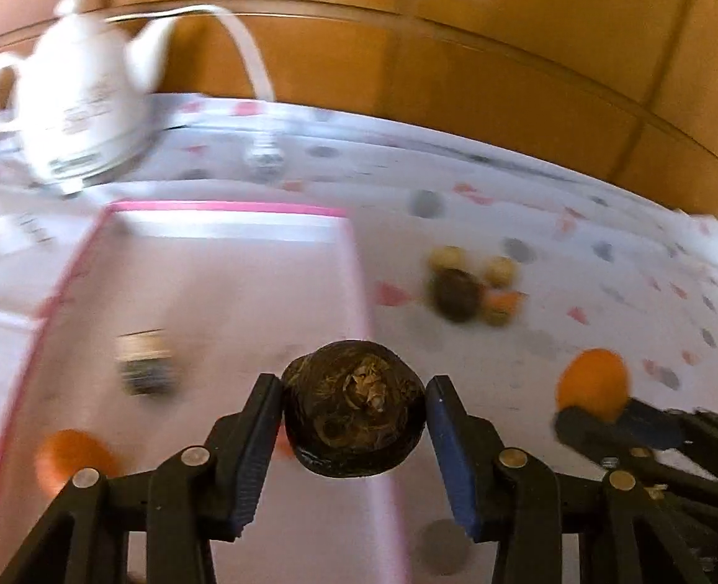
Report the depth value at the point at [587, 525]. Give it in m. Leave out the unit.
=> 0.060
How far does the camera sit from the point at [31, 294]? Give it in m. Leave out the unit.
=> 0.206
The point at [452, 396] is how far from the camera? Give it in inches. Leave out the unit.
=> 4.0
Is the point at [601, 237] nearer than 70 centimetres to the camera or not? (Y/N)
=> Y
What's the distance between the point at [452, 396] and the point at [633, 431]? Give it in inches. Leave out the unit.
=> 5.3
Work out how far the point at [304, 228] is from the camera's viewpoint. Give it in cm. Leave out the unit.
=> 27.9
